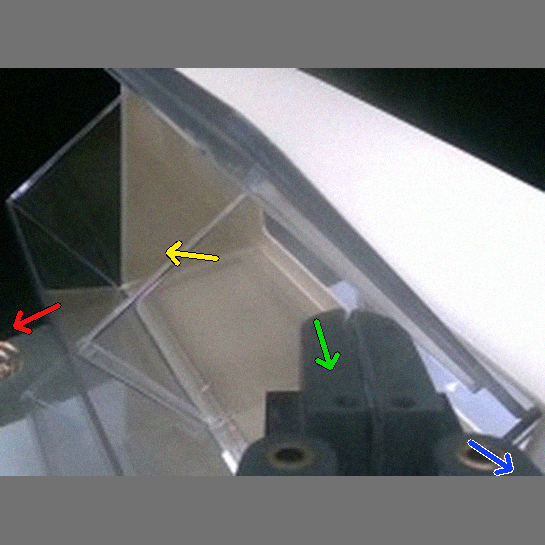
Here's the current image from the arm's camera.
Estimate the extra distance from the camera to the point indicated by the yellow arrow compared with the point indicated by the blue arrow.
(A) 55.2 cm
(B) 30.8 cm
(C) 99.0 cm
B
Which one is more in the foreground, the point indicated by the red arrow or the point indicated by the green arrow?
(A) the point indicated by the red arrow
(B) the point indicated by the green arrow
B
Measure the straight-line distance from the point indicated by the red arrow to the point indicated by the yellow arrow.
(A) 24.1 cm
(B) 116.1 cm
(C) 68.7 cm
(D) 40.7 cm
B
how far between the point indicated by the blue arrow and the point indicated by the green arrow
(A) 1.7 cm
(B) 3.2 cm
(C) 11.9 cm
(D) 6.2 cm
B
